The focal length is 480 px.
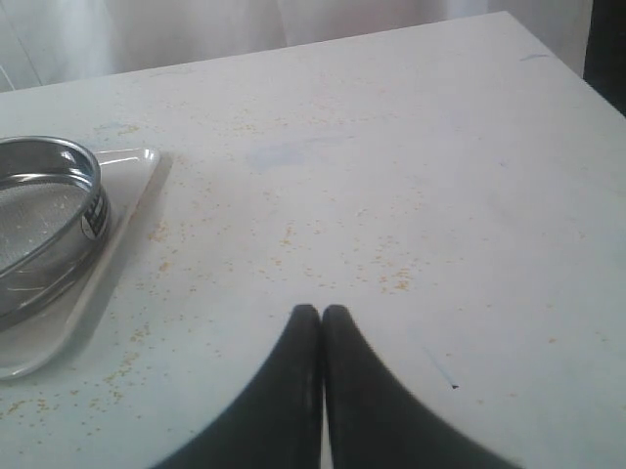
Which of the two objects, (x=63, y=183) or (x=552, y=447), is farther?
(x=63, y=183)

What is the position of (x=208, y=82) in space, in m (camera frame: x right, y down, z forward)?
(-0.132, -0.171, 0.622)

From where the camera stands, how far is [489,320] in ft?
0.94

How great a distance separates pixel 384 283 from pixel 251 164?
0.645ft

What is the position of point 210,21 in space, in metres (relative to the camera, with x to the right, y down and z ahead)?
(-0.149, -0.286, 0.718)

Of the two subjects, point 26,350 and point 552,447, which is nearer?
point 552,447

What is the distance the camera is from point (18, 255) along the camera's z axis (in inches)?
15.25

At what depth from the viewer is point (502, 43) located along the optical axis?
586mm

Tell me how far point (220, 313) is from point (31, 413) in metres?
0.12

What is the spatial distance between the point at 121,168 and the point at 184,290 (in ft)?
0.65

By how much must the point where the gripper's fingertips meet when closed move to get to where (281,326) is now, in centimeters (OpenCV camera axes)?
(-2.1, 3.7, 18.6)

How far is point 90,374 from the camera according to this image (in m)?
0.30

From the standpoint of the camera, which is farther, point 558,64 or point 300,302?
point 558,64

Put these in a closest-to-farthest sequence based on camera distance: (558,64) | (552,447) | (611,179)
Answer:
(552,447) < (611,179) < (558,64)

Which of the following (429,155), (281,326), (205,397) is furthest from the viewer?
(429,155)

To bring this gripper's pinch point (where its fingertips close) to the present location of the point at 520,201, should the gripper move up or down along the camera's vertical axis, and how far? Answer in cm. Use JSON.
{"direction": "up", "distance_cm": 4.4}

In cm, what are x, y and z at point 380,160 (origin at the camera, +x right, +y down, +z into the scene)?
(6.1, -4.9, 43.2)

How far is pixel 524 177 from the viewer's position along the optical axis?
38.5 cm

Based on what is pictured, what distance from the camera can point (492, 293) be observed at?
30.2 cm

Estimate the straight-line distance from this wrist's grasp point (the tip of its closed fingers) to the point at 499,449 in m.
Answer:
0.16

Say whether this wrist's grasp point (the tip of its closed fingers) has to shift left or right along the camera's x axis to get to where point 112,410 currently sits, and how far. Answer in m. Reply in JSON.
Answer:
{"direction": "left", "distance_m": 0.115}

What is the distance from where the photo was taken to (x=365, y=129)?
47.7cm

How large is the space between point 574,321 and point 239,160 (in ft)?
1.02

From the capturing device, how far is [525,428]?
23.8 centimetres

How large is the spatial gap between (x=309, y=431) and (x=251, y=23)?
28.68 inches

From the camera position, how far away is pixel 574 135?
0.42 m

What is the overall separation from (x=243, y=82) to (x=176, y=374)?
0.41 meters
